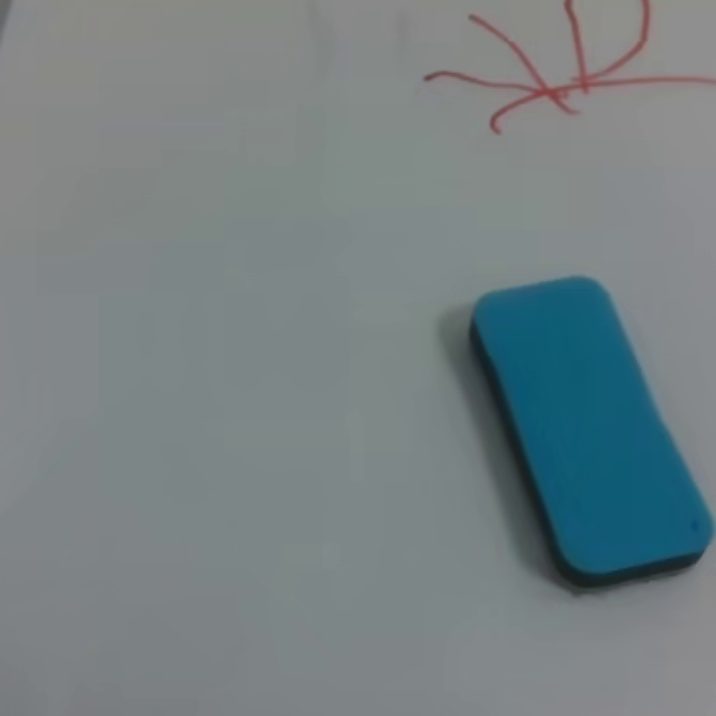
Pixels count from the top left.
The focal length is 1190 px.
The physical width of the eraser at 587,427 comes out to 47mm.
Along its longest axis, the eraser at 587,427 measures 104mm.
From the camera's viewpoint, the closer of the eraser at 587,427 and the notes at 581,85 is the eraser.
